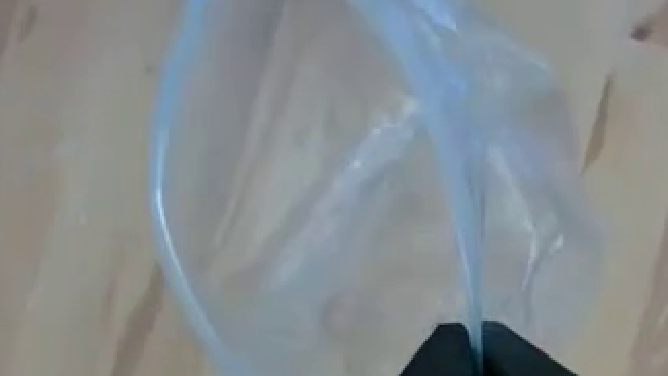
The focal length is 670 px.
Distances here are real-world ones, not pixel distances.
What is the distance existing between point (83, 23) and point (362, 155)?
0.455 feet

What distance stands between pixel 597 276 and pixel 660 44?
11.4cm

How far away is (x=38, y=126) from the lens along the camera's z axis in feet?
1.013

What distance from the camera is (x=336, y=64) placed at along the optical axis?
307 mm

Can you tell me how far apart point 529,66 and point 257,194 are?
13.7 cm

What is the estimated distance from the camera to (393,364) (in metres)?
0.293

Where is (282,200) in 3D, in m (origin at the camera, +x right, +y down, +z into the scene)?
(-0.022, 0.006, 0.300)

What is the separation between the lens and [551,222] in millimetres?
297

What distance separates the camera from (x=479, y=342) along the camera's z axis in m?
0.093

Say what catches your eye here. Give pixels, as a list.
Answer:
- crinkled clear plastic bag (344, 255)

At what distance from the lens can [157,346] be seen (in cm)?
29.5

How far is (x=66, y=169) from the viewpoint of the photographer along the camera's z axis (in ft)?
1.004

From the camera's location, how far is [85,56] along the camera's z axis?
312mm

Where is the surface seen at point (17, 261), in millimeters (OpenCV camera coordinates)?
(-138, 33, 301)

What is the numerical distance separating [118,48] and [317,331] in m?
0.156
